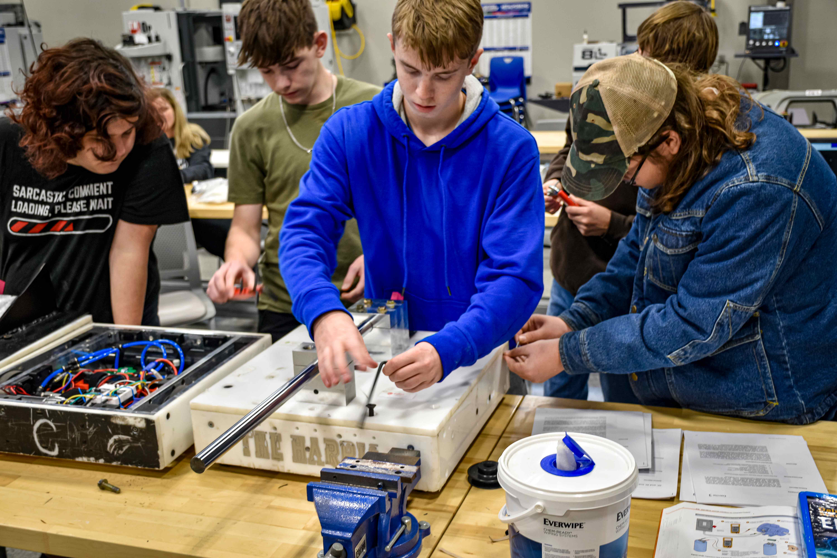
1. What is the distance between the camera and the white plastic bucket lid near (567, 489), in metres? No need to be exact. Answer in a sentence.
Looking through the camera, the white plastic bucket lid near (567, 489) is about 1.43m away.
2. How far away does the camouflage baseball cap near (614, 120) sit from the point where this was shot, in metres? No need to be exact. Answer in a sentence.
In camera coordinates, the camouflage baseball cap near (614, 120) has a depth of 1.77m.
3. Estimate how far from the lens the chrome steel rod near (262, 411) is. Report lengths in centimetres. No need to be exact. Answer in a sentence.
Looking through the camera, the chrome steel rod near (262, 411) is about 165cm away.
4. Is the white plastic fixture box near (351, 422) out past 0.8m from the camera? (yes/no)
yes
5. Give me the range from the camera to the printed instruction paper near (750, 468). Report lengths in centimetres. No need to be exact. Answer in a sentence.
The camera is separated from the printed instruction paper near (750, 468) by 179cm.
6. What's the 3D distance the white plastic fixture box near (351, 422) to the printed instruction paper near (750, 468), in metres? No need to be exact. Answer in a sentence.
The printed instruction paper near (750, 468) lies at a distance from the white plastic fixture box near (351, 422) of about 0.67m.
